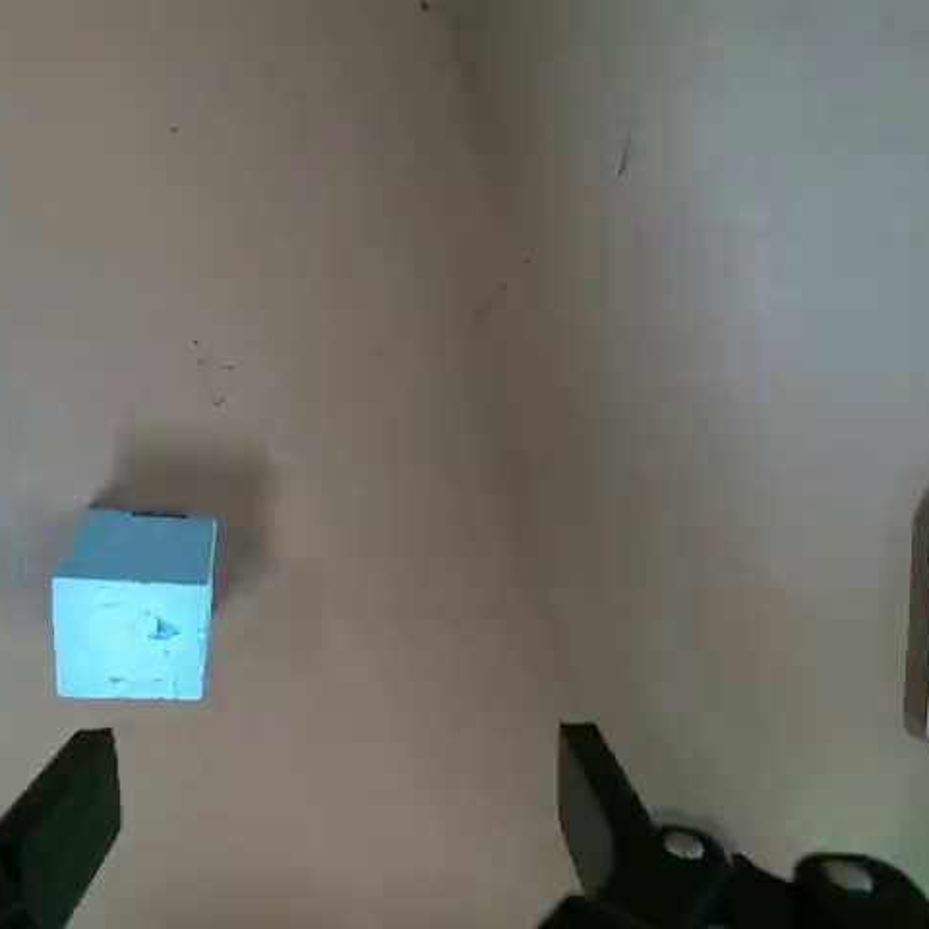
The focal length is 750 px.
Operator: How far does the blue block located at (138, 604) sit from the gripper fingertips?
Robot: 180mm
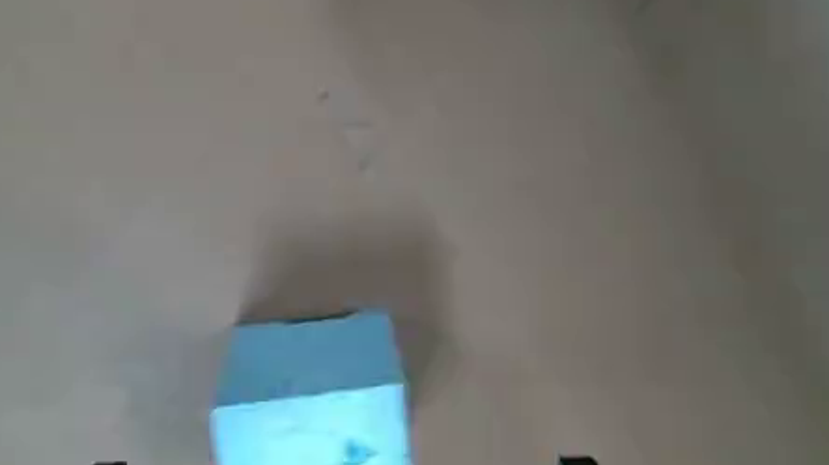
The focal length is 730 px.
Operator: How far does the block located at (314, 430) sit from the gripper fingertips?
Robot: 81mm
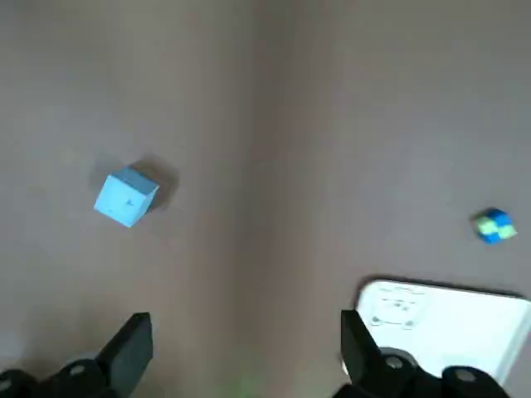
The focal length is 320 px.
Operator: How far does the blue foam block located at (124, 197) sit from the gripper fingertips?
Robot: 362mm
